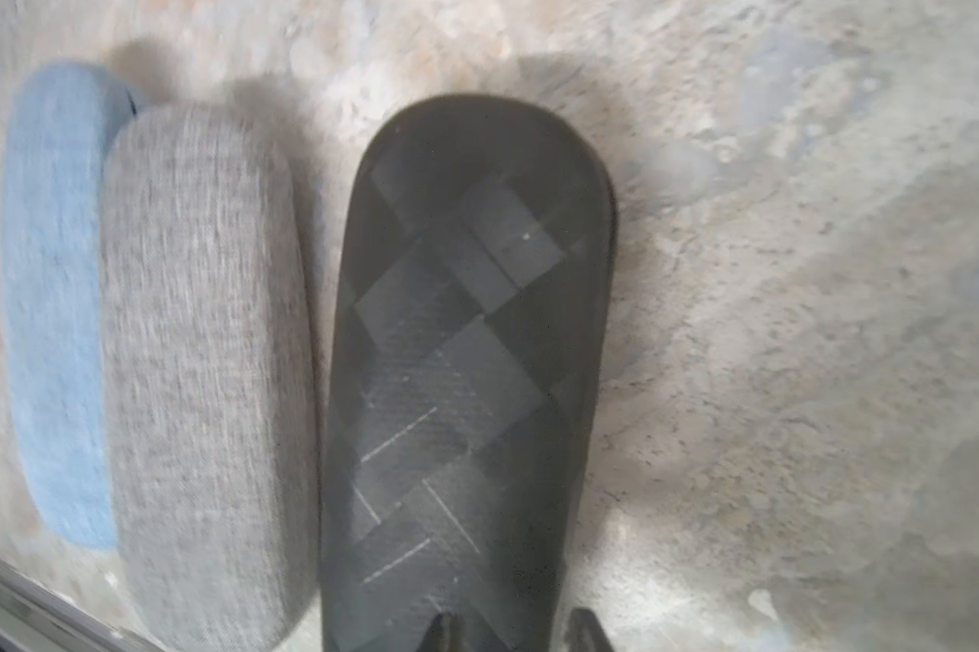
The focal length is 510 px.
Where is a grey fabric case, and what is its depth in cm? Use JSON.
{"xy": [205, 327], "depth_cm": 14.3}
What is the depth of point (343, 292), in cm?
11.6
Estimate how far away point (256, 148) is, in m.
0.14
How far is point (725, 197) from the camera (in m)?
0.11
